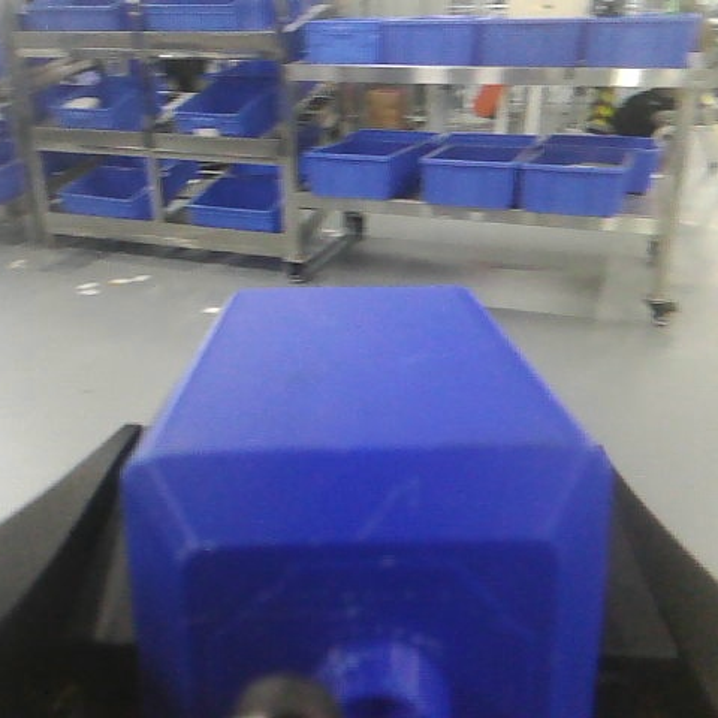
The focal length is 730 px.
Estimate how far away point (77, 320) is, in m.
2.79
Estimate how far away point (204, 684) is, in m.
0.07
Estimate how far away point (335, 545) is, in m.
0.07
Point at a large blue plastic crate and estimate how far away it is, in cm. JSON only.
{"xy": [410, 515], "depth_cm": 7.0}
